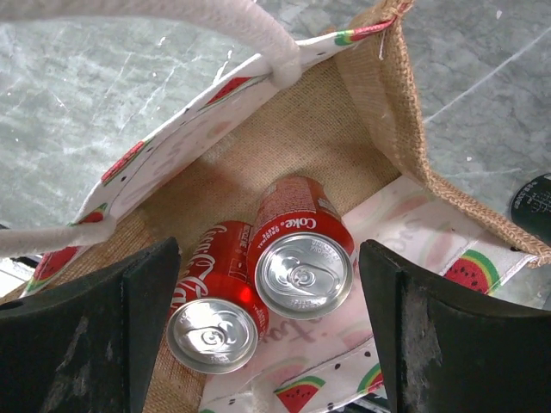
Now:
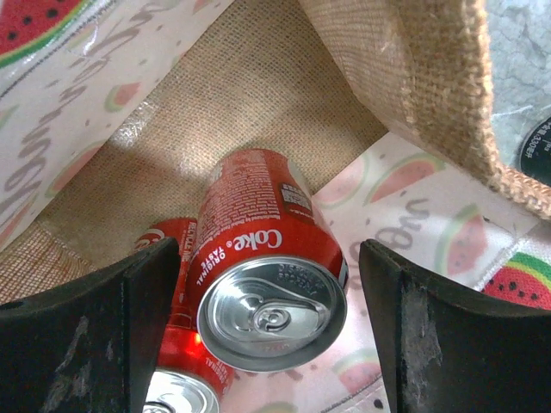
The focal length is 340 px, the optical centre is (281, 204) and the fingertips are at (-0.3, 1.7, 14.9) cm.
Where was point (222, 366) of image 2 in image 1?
[262, 314]
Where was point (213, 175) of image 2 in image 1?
[268, 190]
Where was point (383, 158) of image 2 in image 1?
[395, 193]
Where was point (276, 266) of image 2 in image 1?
[310, 240]
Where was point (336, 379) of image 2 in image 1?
[339, 340]
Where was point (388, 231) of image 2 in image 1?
[391, 240]
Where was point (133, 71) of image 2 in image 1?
[230, 113]
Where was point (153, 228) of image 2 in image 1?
[219, 225]
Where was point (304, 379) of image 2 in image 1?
[316, 341]
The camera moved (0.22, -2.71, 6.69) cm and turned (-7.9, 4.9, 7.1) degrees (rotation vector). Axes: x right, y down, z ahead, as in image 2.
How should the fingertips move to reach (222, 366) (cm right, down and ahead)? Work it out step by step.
In image 1: (262, 314)
Lens distortion: small
Without the rotation = (262, 314) rotated by (7.9, -4.9, -7.1) degrees = (244, 268)
Shift in y = 268 − 366 = -98 px
Pixels from centre = 268 − 204 = 64 px
Depth = (focal length × move down − pixels from centre × move ahead) / shift = (340 × (-2.71) − 64 × 6.69) / (-98) = (-921.4 − 428.16) / (-98) = -1349.56 / (-98) = 13.8 cm
Right of the camera = (x − centre x) × depth / focal length = (222 − 281) × 13.8 / 340 = -2.4 cm
Down from the camera = (y − centre y) × depth / focal length = (366 − 204) × 13.8 / 340 = 6.6 cm
From the fingertips = (right, down, depth) − fingertips = (-2.4, 6.6, 13.8) − (-0.3, 1.7, 14.9) = (-2.1, 4.9, -1.1) cm
Would closing now pinch that exact spot? no
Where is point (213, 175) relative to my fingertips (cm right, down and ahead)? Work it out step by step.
In image 1: (268, 190)
Lens distortion: small
Without the rotation = (268, 190) rotated by (7.9, -4.9, -7.1) degrees = (234, 146)
Shift in y = 146 − 175 = -29 px
Pixels from centre = 146 − 204 = -58 px
Depth = (focal length × move down − pixels from centre × move ahead) / shift = (340 × (-2.71) − (-58) × 6.69) / (-29) = (-921.4 − (-388.02)) / (-29) = -533.38 / (-29) = 18.4 cm
Right of the camera = (x − centre x) × depth / focal length = (213 − 281) × 18.4 / 340 = -3.7 cm
Down from the camera = (y − centre y) × depth / focal length = (175 − 204) × 18.4 / 340 = -1.6 cm
From the fingertips = (right, down, depth) − fingertips = (-3.7, -1.6, 18.4) − (-0.3, 1.7, 14.9) = (-3.4, -3.3, 3.5) cm
Would closing now pinch that exact spot? no
